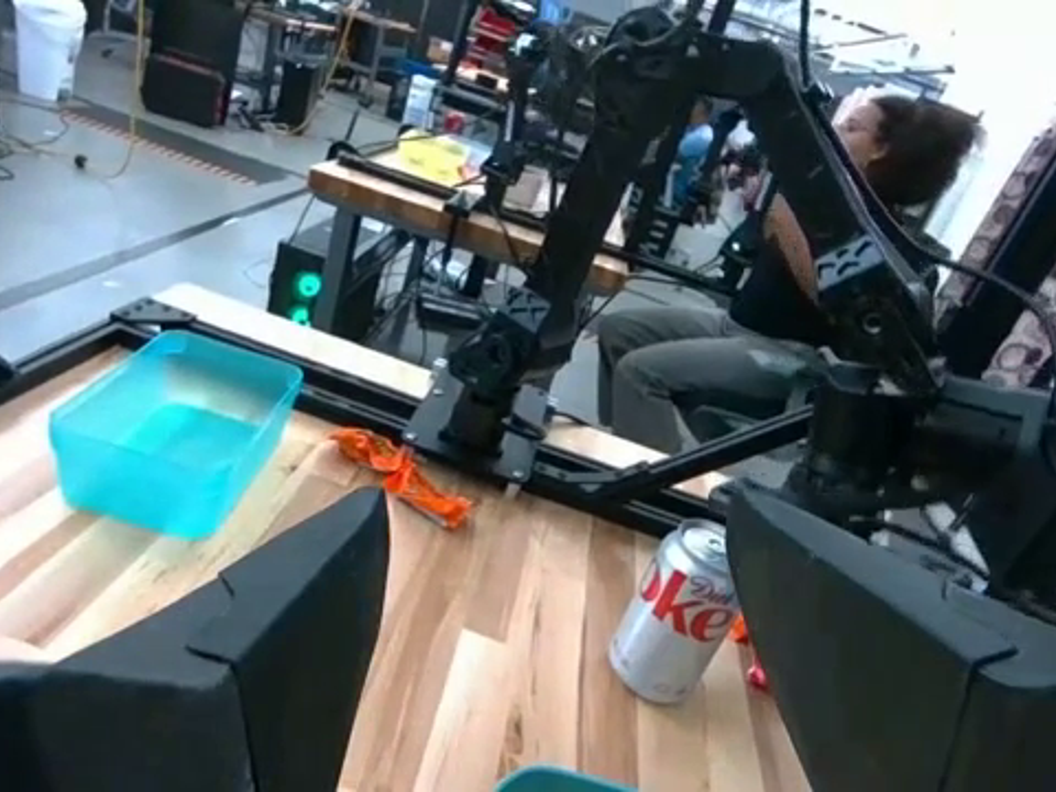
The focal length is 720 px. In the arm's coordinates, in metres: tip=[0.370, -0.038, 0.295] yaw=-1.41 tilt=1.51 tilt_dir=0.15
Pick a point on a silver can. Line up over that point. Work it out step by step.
Silver can: pixel (680, 614)
Going straight down, the gripper lands: below the picture
Error right in the picture ≈ 0.175 m
Error up in the picture ≈ 0.281 m
Picture right, in the arm's axes = (cos(yaw), sin(yaw)) = (cos(-1.41), sin(-1.41)) = (0.160, -0.987)
Picture up, in the arm's axes = (-sin(yaw), cos(yaw)) = (0.987, 0.160)
Move = error right · picture right + error up · picture up = 0.175 · (0.160, -0.987) + 0.281 · (0.987, 0.160) = (0.305, -0.128) m
New position = tip + move = (0.370, -0.038) + (0.305, -0.128) = (0.675, -0.166) m
Distance to move = √(0.305² + (-0.128)²) = 0.331 m
Lined up to begin with (within 0.02 m)? 0.331 ≥ 0.02, so no
